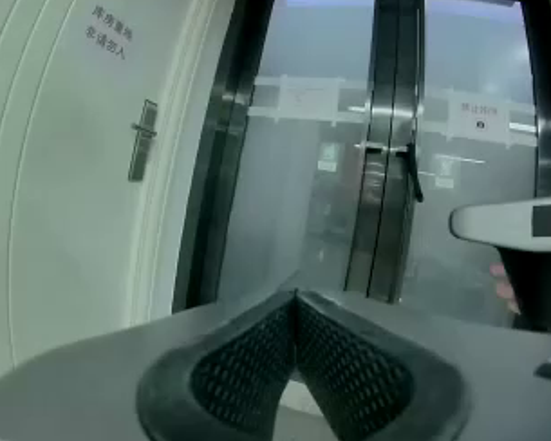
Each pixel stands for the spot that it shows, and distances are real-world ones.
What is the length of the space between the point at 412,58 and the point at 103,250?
64.63 inches

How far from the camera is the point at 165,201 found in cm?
117.6

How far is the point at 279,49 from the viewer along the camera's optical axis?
1335 millimetres

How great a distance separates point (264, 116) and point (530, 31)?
159.4 cm

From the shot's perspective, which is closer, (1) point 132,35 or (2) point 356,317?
(2) point 356,317

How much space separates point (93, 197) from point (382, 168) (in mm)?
1206

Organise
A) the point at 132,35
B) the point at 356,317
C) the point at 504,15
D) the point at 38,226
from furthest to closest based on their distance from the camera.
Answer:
the point at 504,15
the point at 132,35
the point at 38,226
the point at 356,317

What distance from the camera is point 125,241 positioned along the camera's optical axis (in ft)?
3.54

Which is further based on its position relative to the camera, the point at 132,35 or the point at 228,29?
the point at 228,29

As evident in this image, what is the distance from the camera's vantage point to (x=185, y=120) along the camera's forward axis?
3.916 ft

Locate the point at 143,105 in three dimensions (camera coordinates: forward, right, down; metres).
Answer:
(0.977, -0.541, -0.443)

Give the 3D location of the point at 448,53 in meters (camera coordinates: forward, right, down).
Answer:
(1.068, 0.899, -0.821)

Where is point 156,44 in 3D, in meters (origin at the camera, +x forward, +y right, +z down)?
(0.919, -0.506, -0.700)

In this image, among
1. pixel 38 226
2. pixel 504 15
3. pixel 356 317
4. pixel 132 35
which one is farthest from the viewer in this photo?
pixel 504 15

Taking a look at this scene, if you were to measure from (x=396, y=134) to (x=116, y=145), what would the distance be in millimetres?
1207

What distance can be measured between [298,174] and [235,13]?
3.331 feet

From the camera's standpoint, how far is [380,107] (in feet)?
3.87

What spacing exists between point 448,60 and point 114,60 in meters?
1.52

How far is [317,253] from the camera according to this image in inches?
52.78

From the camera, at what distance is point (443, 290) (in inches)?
45.48

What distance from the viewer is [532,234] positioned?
12.1 cm

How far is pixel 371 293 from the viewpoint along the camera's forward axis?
4.140 ft
